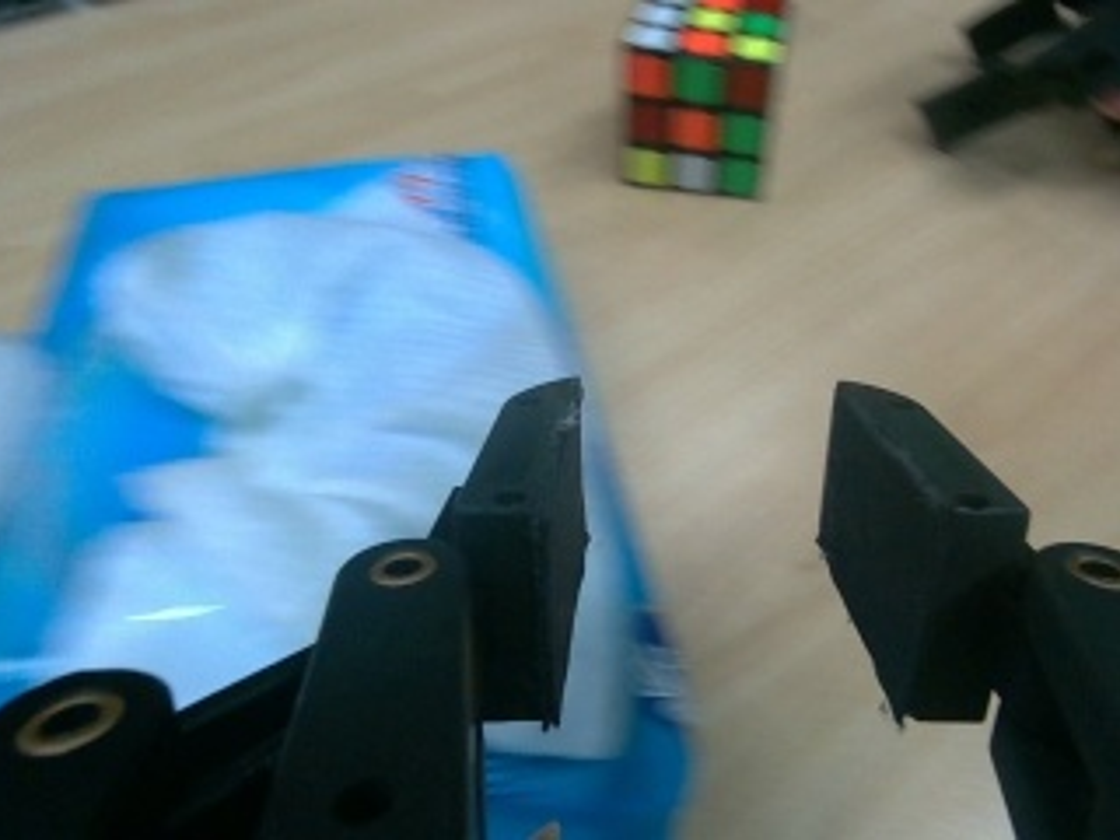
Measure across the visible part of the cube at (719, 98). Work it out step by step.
True span ≈ 5.4 cm
Opposite edges: (626, 95), (773, 100)
Span in the image = √((773 - 626)² + (100 - 95)²) = 147 px
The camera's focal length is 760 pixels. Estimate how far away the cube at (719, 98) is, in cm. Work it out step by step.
Distance = focal length × true span / span in the image = 760 × 5.4 / 147 = 27.9 cm
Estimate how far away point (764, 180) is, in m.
0.31
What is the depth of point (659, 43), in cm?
27.0
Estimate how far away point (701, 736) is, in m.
0.18
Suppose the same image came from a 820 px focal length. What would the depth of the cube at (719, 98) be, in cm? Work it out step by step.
Distance = focal length × true span / span in the image = 820 × 5.4 / 147 = 30.1 cm
